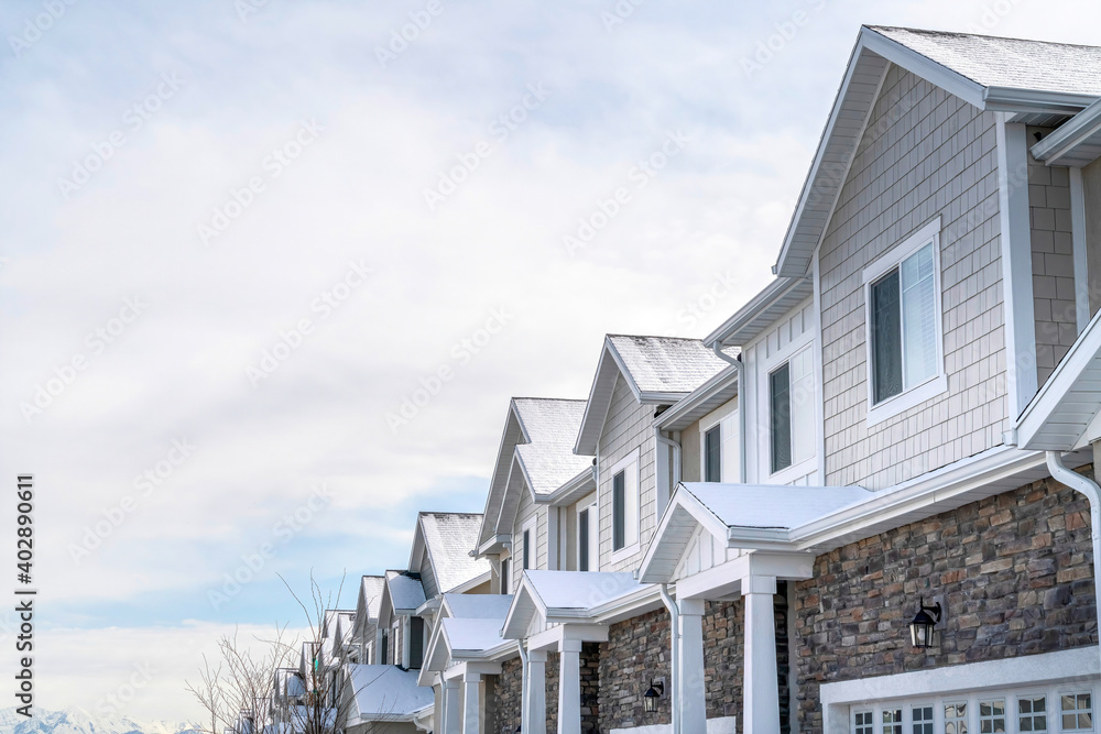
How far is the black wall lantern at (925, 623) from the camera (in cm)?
932.0
